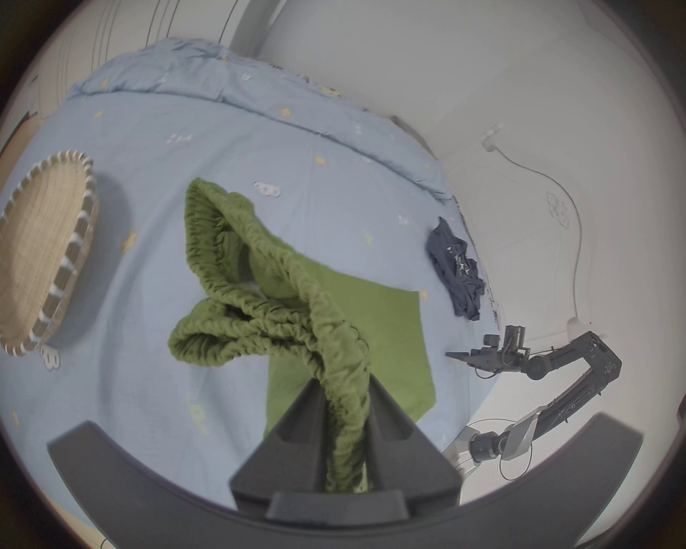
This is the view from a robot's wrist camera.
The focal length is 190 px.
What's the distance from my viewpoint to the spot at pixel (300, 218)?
approx. 13.1 inches
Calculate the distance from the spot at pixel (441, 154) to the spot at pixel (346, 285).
approx. 64.6 inches
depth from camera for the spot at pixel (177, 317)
approx. 6.9 inches
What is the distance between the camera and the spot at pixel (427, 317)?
approx. 17.9 inches
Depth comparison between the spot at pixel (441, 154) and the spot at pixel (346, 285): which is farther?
the spot at pixel (441, 154)
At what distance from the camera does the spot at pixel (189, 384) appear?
approx. 6.3 inches
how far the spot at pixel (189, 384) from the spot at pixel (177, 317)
approx. 3.2 inches
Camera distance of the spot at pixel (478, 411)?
approx. 18.7 inches
